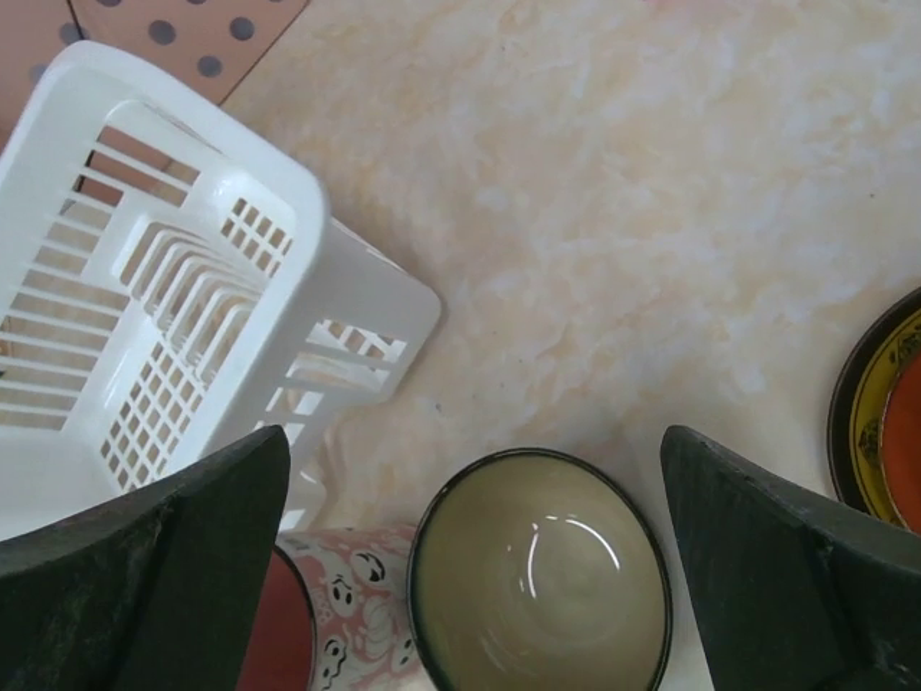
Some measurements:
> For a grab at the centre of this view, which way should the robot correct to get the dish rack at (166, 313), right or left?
left
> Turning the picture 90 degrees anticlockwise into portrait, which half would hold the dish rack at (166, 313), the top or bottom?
bottom
